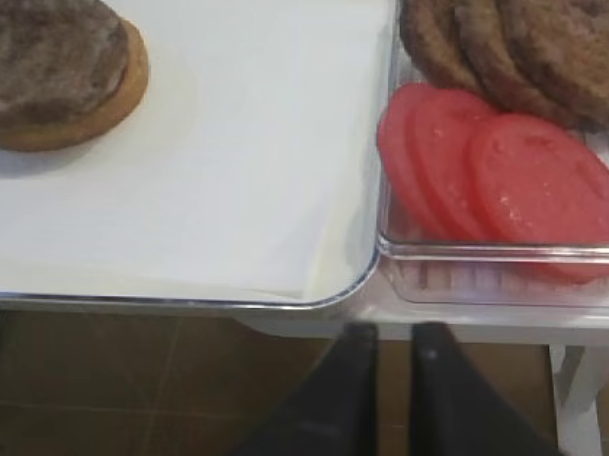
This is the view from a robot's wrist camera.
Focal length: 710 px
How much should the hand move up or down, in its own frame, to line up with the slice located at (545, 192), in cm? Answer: down: 2.7
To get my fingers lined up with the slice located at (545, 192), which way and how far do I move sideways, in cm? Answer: right: 6.4
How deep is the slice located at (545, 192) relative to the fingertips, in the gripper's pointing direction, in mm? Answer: 178
